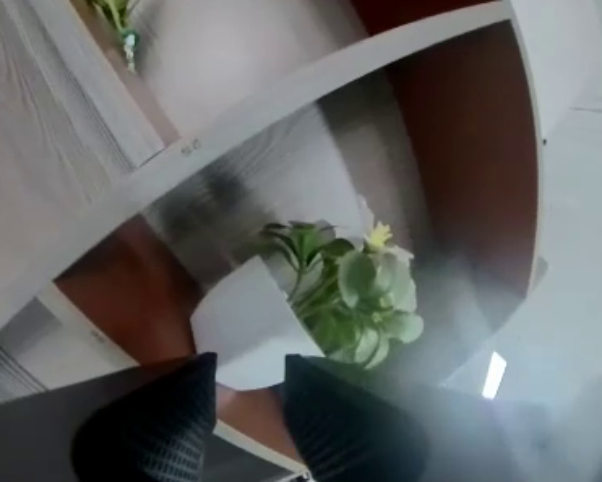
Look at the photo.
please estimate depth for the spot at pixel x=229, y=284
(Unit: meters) Around 0.150 m.
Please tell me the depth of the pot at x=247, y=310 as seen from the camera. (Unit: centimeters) Around 13.6 cm.
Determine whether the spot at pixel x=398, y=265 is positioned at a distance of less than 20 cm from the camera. Yes.
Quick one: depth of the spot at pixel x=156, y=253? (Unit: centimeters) Around 17.0 cm.
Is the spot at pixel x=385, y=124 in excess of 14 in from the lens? No.
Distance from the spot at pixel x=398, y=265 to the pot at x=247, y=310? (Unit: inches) Around 3.4 in.
